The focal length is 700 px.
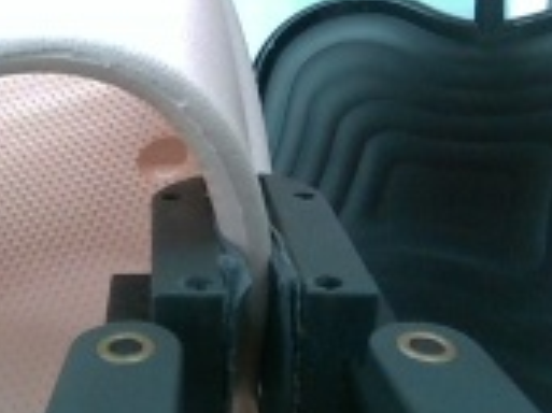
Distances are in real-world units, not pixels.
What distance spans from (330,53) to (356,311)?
0.38 metres

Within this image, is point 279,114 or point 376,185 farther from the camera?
point 279,114

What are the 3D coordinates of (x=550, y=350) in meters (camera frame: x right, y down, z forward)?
(0.116, 0.062, 0.321)

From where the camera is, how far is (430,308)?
347 mm

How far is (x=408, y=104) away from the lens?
15.95 inches

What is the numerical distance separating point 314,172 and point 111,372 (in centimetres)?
34.7

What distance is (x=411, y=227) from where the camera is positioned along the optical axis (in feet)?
1.23

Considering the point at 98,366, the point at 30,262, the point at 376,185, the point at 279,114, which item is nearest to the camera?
the point at 98,366

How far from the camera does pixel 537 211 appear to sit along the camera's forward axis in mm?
358

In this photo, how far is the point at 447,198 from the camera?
0.37 meters

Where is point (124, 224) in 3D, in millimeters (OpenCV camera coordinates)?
(-35, 4, 160)

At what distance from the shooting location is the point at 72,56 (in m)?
0.08

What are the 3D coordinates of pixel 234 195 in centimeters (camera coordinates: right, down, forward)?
(-0.6, -0.1, 9.1)

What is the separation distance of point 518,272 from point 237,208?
0.28 meters

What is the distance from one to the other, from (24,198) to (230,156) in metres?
0.09

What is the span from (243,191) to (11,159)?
93mm

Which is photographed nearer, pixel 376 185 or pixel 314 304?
pixel 314 304

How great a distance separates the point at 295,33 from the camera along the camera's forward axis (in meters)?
0.46

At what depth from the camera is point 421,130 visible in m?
0.40

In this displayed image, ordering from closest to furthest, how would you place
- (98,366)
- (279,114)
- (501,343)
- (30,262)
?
(98,366)
(30,262)
(501,343)
(279,114)

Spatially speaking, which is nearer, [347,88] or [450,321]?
[450,321]

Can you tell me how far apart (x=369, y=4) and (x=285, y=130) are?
0.311 feet

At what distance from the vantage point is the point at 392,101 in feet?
1.35
